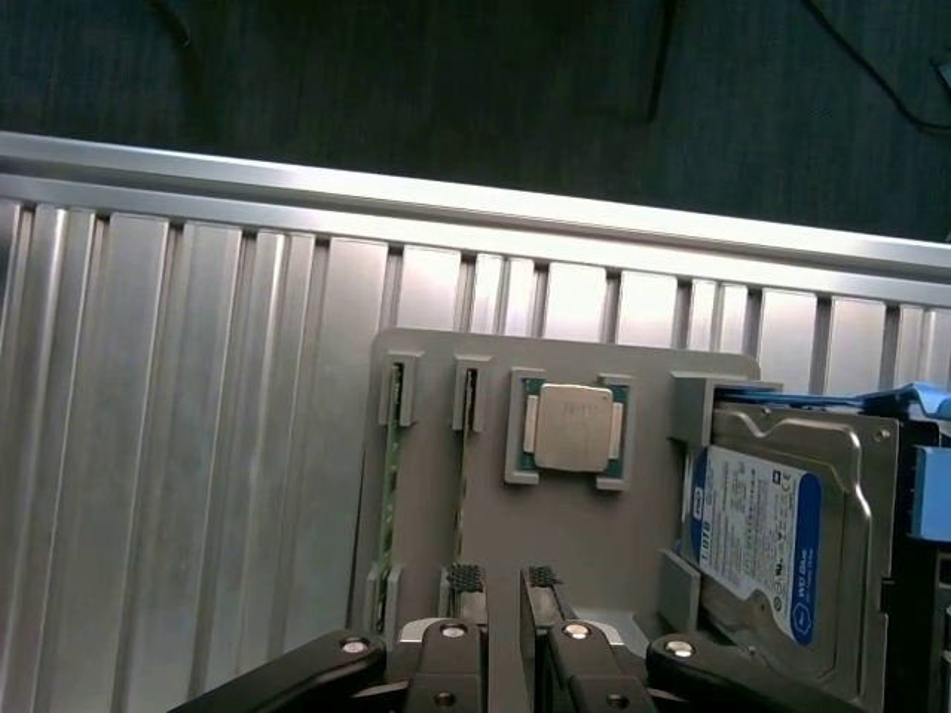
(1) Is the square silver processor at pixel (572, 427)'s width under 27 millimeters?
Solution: no
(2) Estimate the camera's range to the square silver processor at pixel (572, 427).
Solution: 296 millimeters
